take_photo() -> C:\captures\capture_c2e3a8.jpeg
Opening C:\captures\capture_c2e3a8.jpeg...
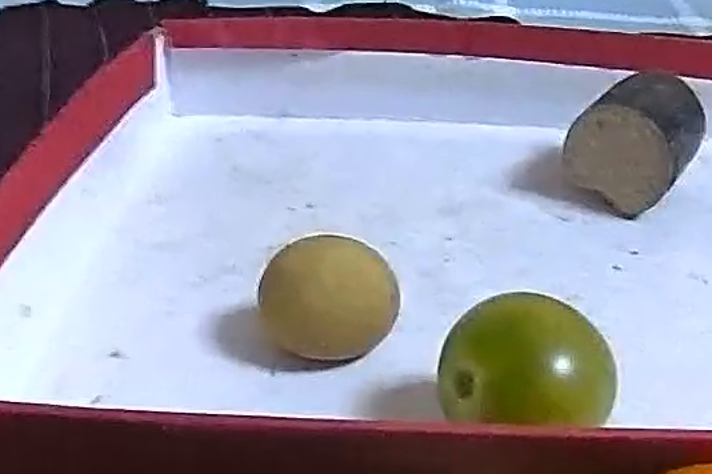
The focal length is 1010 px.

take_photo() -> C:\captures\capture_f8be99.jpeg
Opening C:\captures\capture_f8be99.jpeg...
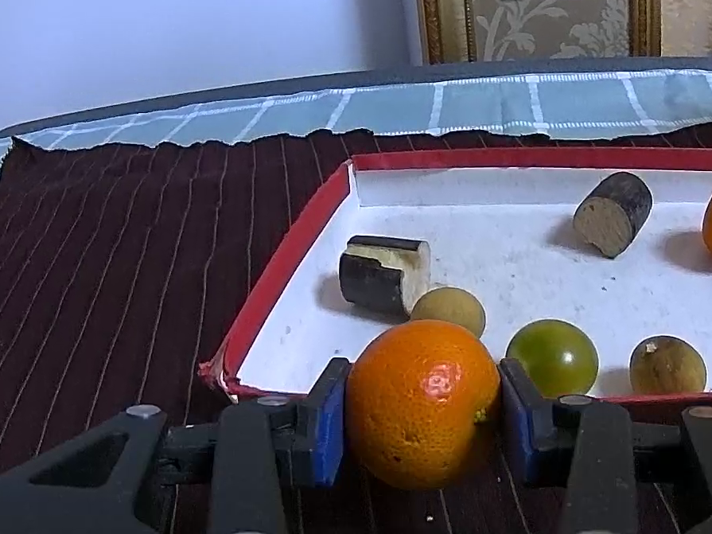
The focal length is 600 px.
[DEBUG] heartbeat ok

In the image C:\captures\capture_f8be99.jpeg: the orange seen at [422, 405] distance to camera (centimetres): 12.3
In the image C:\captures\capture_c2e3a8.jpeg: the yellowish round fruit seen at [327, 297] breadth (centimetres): 3.1
